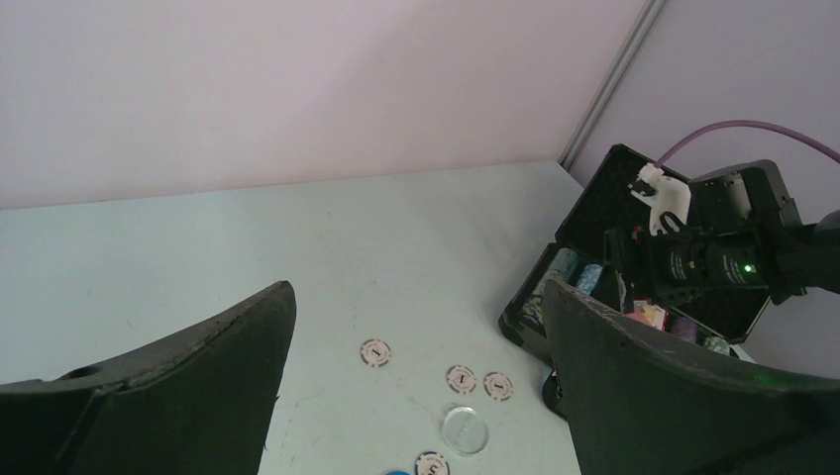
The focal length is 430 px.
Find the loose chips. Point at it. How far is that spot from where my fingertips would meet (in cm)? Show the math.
Where the fingertips would meet: at (417, 290), depth ≈ 14.9 cm
Loose chips: at (461, 378), depth ≈ 56.9 cm
Ahead = object depth − fingertip depth = 56.9 − 14.9 = 42.0 cm
Right of the fingertips ≈ 5.4 cm
Down from the fingertips ≈ 16.9 cm
Distance = √(ahead² + right² + down²) = √(42.0² + 5.4² + 16.9²) = 45.6 cm
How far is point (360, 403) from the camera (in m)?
0.513
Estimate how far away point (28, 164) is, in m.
0.557
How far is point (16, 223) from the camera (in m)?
0.567
